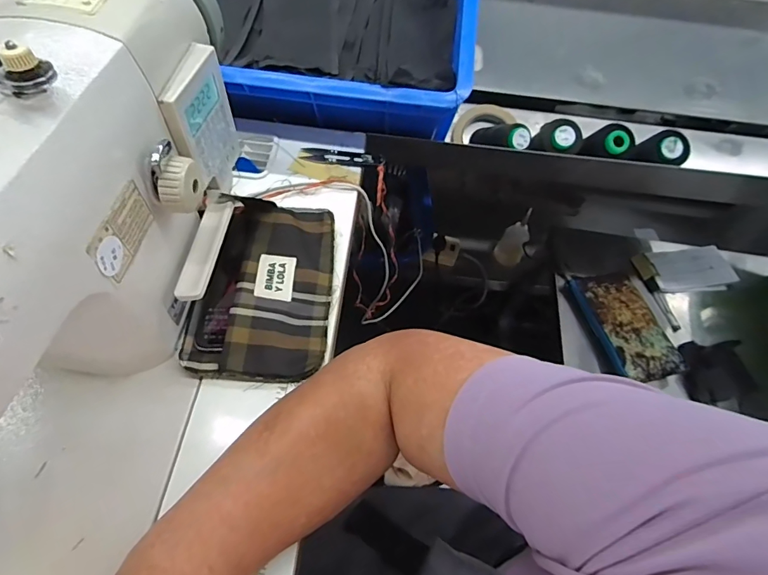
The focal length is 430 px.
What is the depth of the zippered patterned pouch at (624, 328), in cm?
72.2
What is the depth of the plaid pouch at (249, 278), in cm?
42.3
